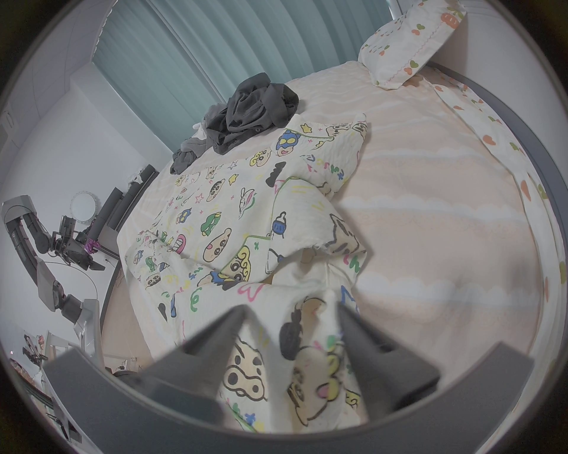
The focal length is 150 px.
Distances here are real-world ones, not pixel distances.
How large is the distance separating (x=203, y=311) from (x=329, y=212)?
129 mm

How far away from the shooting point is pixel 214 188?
293mm

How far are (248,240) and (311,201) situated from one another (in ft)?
0.261

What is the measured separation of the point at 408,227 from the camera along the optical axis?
11.1 centimetres

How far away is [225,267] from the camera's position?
157mm

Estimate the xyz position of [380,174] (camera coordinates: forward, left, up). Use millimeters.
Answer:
(148, -108, 59)

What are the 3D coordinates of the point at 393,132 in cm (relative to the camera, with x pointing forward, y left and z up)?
(16.8, -15.8, 13.6)

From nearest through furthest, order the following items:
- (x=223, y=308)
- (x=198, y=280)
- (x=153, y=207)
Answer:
(x=223, y=308), (x=198, y=280), (x=153, y=207)

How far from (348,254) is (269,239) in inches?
2.66

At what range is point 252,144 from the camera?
339mm

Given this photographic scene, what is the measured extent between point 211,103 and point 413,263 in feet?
6.717

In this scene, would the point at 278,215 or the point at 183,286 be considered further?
the point at 183,286

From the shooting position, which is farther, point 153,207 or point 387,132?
point 153,207

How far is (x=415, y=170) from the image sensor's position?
129 millimetres

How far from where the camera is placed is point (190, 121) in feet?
5.136

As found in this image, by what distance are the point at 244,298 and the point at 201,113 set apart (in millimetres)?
2174

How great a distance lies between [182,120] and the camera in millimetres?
1548

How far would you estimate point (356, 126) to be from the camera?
7.37 inches

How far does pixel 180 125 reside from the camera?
1.627m

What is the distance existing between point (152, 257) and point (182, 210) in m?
0.126

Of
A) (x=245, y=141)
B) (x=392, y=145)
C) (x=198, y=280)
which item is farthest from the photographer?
(x=245, y=141)

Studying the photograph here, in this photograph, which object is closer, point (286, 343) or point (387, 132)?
point (286, 343)

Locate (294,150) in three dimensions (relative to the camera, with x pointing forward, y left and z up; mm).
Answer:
(219, -16, 117)
